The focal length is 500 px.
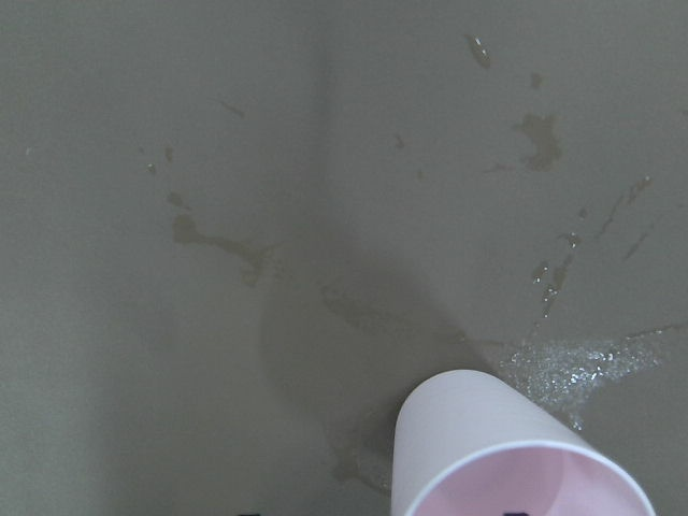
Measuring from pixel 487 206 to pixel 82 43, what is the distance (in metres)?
0.176

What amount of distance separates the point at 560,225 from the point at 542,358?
5.8cm

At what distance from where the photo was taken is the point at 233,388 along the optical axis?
219mm

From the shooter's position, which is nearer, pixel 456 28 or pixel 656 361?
pixel 456 28

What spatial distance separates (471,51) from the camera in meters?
0.199

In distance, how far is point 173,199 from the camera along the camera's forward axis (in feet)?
0.678

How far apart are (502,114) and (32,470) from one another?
0.842ft

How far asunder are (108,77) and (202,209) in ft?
0.208

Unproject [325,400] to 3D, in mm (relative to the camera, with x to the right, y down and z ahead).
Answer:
(-8, 61, 220)

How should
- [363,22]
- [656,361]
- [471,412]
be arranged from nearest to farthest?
[471,412] < [363,22] < [656,361]

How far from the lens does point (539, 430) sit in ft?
0.525

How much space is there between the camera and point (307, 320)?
0.215m

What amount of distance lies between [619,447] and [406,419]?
0.103m

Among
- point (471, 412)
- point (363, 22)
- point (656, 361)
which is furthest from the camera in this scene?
point (656, 361)

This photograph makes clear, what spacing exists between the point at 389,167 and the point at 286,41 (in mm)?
64

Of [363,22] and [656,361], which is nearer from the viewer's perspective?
[363,22]

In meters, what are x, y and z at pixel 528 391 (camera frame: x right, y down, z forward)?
(0.081, 0.058, 0.220)

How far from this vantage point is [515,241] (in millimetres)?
210

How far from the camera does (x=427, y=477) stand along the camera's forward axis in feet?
0.484

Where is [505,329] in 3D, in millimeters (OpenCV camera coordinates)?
(69, 30, 215)

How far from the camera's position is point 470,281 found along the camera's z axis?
212 millimetres

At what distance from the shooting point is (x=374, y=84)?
0.200 meters
